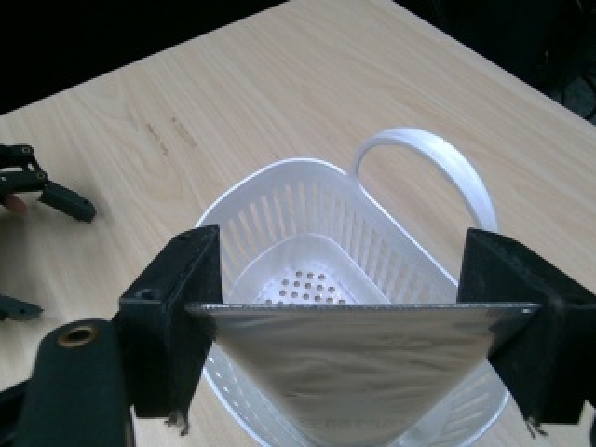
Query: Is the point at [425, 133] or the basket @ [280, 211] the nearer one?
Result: The point at [425, 133].
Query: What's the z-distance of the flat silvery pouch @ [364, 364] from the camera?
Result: ~0.078 metres.
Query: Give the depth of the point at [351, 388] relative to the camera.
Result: ~0.085 metres.
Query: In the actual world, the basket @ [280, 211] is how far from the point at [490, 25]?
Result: ~1.279 metres.
